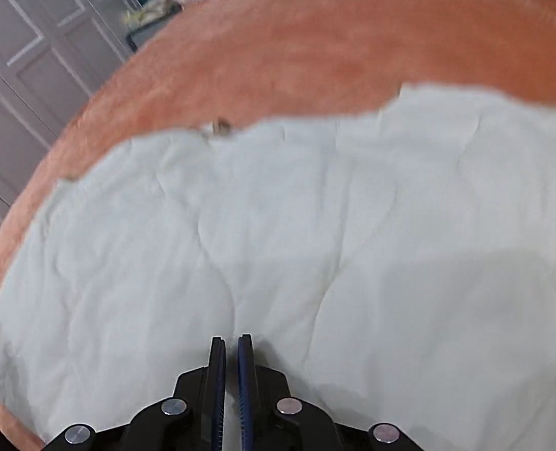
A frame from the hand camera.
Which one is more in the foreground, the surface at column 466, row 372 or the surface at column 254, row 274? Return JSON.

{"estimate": "surface at column 466, row 372"}

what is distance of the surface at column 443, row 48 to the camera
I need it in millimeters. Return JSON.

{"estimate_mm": 321}

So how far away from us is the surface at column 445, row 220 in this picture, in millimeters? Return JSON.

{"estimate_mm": 133}

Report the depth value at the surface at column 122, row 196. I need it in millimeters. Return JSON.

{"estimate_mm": 210}

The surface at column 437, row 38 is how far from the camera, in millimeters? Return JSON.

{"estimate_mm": 339}

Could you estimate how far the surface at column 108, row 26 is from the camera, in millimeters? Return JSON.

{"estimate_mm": 1386}

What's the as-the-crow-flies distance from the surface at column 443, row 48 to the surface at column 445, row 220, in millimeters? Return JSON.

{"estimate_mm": 330}

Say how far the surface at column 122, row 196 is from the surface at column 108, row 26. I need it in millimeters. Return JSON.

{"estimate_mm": 1869}

